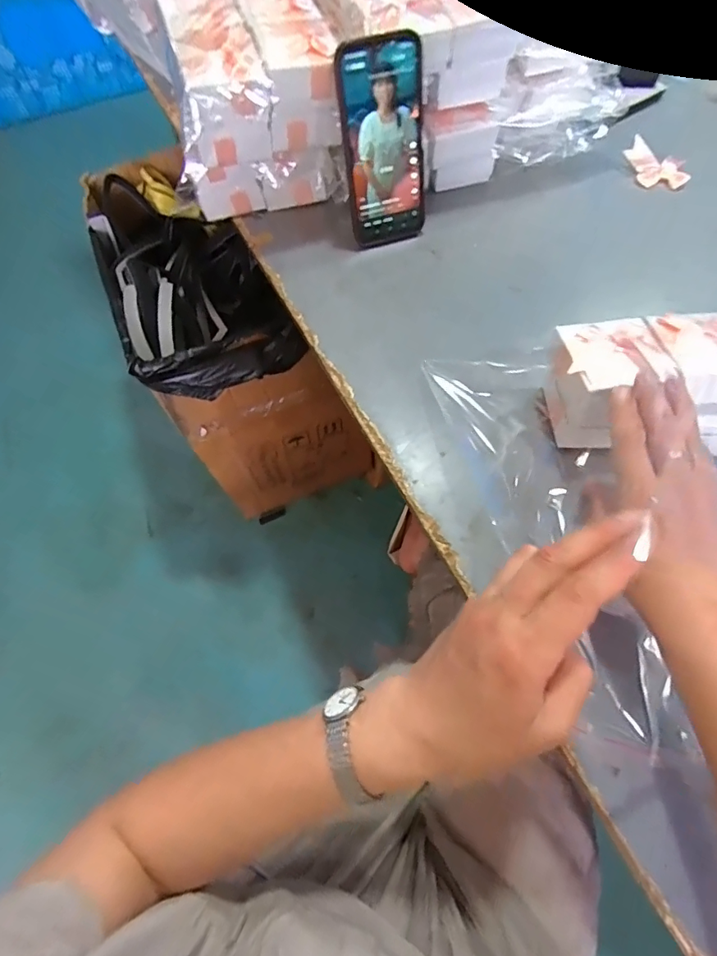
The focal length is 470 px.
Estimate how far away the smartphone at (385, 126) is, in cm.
46.1
